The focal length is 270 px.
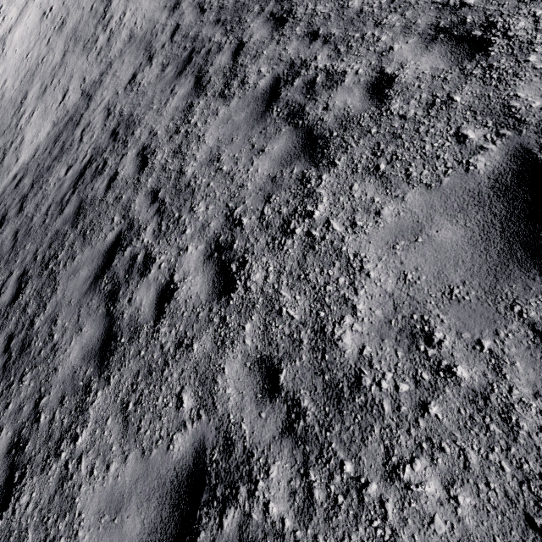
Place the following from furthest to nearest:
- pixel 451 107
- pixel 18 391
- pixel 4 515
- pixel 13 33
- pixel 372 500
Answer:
pixel 13 33, pixel 18 391, pixel 4 515, pixel 451 107, pixel 372 500

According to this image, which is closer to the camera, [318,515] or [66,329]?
[318,515]

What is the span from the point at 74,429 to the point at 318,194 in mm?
4384

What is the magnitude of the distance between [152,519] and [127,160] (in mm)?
6610

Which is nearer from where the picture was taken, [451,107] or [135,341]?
[451,107]

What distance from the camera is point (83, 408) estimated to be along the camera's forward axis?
3.65m

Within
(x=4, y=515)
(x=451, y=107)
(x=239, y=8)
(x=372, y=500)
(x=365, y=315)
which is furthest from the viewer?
(x=239, y=8)

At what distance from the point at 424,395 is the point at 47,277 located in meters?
7.04

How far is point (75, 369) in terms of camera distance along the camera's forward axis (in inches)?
160

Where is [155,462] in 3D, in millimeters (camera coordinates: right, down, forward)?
(-1206, 2002, 2828)

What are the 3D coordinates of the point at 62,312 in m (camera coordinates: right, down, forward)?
(-3.79, 0.75, 4.93)

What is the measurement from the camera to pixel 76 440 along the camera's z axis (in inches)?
136

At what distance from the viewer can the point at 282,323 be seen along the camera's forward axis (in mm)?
2846

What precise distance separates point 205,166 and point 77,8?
52.6 ft

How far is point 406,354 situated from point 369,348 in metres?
0.29

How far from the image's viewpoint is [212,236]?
12.8 ft

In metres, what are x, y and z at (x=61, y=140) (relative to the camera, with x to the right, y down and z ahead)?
(-7.24, -4.52, 9.36)

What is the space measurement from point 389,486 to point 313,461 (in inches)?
22.2

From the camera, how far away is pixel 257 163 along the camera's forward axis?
13.6 feet

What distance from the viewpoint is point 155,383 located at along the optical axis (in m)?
3.27

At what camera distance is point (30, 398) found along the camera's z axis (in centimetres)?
428

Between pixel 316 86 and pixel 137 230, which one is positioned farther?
pixel 137 230

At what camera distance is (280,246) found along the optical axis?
3277 millimetres
